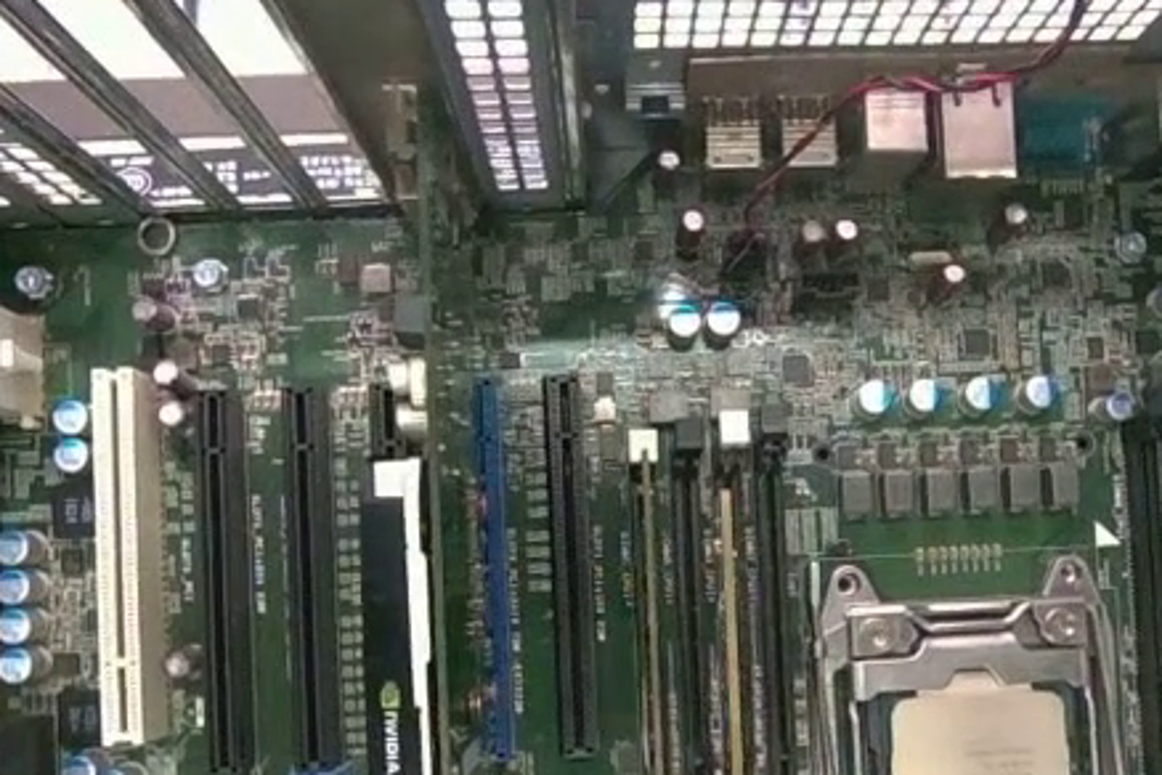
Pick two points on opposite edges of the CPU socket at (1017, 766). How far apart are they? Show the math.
Real size ≈ 7.6 cm
Endpoints: (818, 771), (1126, 764)
Apparent size = √((1126 − 818)² + (771 − 764)²) = 308 px
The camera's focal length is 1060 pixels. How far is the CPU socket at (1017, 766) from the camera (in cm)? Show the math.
Depth = focal length × real size ÷ apparent size = 1060 × 7.6 ÷ 308 = 26.2 cm
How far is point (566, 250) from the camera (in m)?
0.26
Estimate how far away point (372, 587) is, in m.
0.18
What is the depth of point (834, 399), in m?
0.26
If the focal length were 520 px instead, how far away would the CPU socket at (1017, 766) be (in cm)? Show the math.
Depth = focal length × real size ÷ apparent size = 520 × 7.6 ÷ 308 = 12.8 cm
